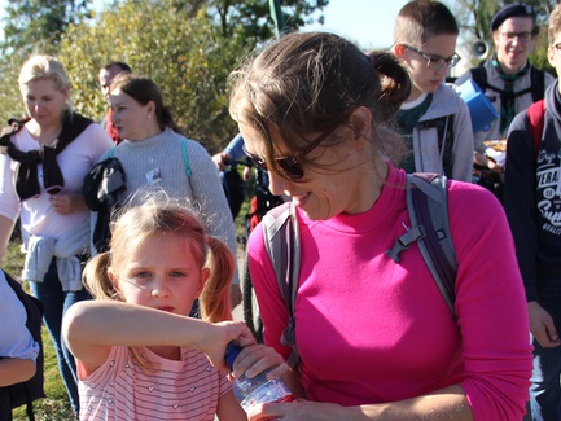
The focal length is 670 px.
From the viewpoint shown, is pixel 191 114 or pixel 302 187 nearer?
pixel 302 187

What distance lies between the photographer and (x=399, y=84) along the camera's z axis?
1.66 m

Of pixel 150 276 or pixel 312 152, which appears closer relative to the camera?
pixel 312 152

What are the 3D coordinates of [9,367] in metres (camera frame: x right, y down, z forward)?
(-0.98, 0.57, 2.32)

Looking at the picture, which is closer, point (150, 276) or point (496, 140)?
point (150, 276)

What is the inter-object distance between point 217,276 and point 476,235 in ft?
2.75

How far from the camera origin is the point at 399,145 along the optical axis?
156 centimetres

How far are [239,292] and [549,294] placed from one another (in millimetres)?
1541

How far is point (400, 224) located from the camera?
1.46m

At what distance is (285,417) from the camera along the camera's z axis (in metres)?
1.30

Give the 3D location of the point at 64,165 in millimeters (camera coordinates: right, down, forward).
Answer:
(-1274, -270, 3838)

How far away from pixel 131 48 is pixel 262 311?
1100 centimetres

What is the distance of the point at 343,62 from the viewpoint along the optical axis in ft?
4.50

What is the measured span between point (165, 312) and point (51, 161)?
249cm

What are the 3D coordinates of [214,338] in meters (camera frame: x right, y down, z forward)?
(-0.15, 0.29, 1.52)

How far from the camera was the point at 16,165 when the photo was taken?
386cm

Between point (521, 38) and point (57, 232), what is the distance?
315 centimetres

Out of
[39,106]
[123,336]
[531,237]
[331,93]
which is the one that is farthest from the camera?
[39,106]

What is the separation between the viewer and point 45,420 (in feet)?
13.4

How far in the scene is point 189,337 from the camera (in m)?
1.53

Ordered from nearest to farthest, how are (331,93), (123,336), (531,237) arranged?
(331,93) < (123,336) < (531,237)

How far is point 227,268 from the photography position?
2.00 metres

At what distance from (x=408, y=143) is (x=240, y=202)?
6.71 feet
